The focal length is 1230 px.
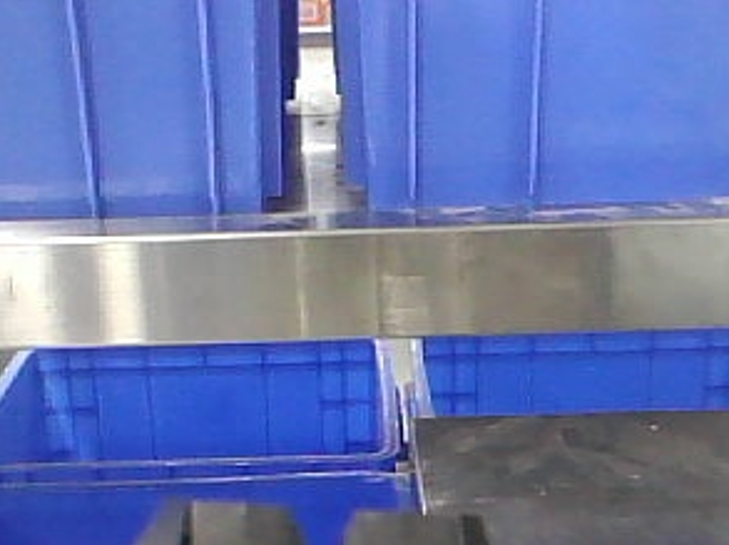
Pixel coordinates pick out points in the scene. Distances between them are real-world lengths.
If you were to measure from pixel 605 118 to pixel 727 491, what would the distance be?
0.217 meters

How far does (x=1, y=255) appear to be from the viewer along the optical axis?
61.1 cm

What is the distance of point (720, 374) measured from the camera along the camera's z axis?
1435 mm

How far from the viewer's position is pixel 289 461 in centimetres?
111.6

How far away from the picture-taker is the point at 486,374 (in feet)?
4.619

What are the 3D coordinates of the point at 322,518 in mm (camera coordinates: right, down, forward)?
(-39, 226, 1111)

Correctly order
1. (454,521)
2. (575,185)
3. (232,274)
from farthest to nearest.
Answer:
(575,185) → (232,274) → (454,521)

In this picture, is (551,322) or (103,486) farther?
(103,486)

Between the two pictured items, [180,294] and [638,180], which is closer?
[180,294]

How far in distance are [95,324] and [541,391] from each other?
874 millimetres

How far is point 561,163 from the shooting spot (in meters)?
0.684

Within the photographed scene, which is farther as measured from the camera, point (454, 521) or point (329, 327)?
point (329, 327)

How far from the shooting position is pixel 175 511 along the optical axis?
0.116 meters

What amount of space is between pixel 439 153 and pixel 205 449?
845 millimetres

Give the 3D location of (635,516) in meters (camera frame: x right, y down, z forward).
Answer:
(0.120, 0.108, 0.549)

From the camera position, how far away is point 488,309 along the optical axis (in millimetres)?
633

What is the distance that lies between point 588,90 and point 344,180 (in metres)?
0.153

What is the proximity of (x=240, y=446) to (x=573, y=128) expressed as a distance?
2.822ft

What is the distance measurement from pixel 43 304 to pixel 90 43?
141 mm

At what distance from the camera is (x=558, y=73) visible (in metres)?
0.669

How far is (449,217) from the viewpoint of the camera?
2.141 ft

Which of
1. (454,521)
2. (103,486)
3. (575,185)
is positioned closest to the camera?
(454,521)

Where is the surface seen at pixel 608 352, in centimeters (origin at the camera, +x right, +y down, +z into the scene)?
(27.4, 9.1, 140.3)
